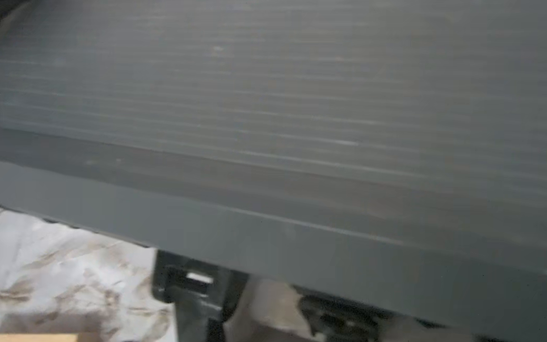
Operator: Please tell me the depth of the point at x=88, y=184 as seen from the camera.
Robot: 10.3 centimetres, roughly.
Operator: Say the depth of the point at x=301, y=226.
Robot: The point at x=301, y=226 sits about 7.6 centimetres away.
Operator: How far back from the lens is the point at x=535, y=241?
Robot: About 5.8 centimetres.
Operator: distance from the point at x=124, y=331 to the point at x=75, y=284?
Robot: About 4.6 centimetres.
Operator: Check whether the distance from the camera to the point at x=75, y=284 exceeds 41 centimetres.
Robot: no
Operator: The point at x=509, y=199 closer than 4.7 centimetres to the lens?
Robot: no
